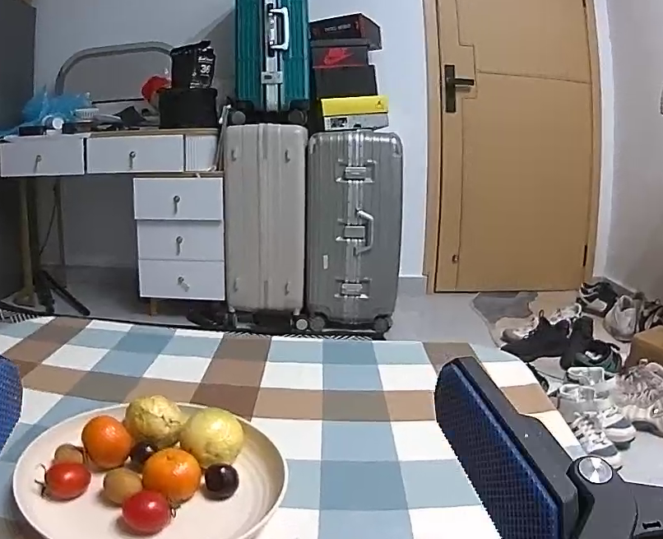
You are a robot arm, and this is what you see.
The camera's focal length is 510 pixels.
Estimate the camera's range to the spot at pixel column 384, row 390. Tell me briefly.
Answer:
1.7ft, roughly.
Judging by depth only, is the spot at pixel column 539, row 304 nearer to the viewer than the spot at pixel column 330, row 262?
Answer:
no
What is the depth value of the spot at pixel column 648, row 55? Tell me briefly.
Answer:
It's about 6.1ft away.
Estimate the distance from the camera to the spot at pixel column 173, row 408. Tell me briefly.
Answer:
That's 1.3ft.
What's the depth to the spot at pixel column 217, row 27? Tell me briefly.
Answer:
Roughly 6.9ft.
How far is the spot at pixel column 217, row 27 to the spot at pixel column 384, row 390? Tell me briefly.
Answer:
Around 6.8ft, point to point.
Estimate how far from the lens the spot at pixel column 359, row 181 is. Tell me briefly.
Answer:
Approximately 5.9ft.
